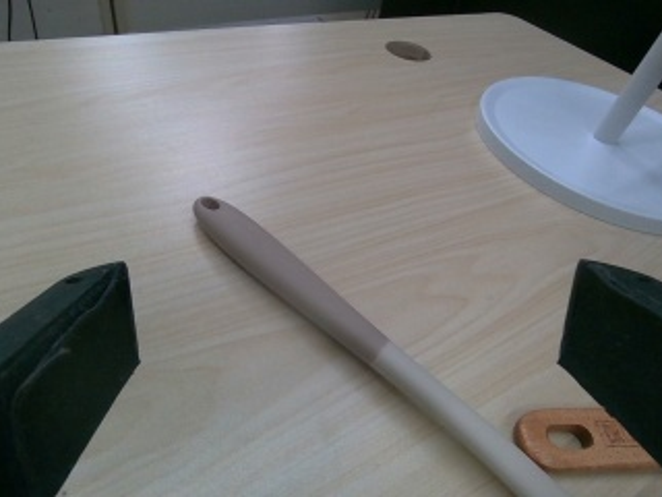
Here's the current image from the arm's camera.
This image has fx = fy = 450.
Q: Using depth, how far is point 404,469 from point 536,237, in cm? Just the number.
A: 18
Q: Point 218,353 vs point 3,398: is the first one farther from the camera?
A: Yep.
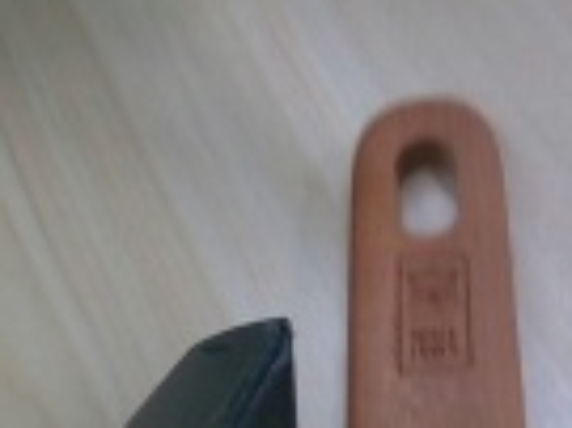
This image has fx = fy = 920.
Q: Using depth, how far is point 421,112 from point 141,86, in cm? Just the number.
A: 6
Q: Point 421,112 vs point 141,86: is the first one farther from the camera?
A: Nope.
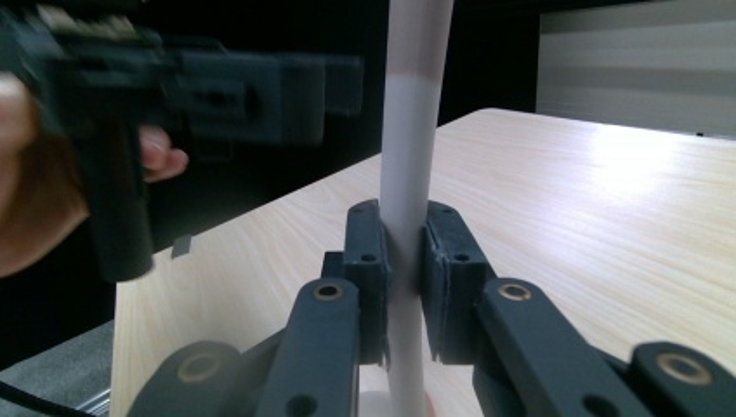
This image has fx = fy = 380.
Q: Using depth, how far is point 714,141 from point 617,25, in cm? Just the number.
A: 114
Q: Point 26,348 vs point 714,141: is the first one farther from the camera?
A: Yep.
